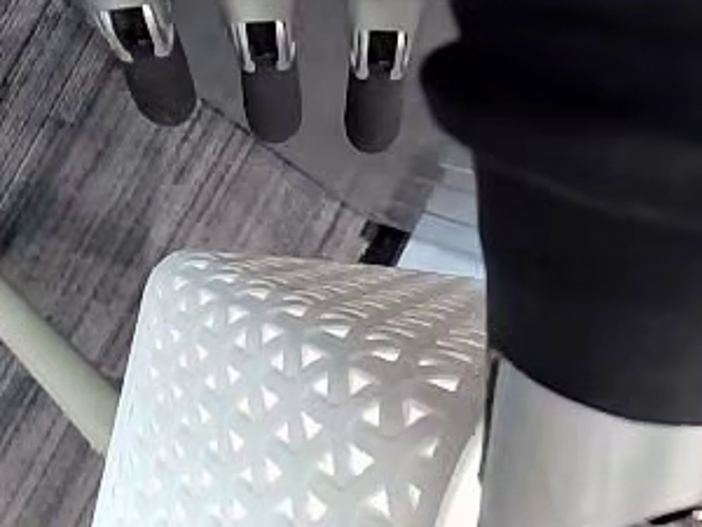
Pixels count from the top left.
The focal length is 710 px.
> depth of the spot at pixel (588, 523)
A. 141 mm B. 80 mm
B. 80 mm
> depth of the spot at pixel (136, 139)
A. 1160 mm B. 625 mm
B. 625 mm
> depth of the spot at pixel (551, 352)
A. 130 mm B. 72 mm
B. 72 mm
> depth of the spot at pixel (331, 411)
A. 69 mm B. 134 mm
B. 134 mm
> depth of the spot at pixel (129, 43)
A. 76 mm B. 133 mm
B. 133 mm
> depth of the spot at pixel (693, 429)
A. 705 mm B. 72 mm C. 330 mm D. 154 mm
B. 72 mm
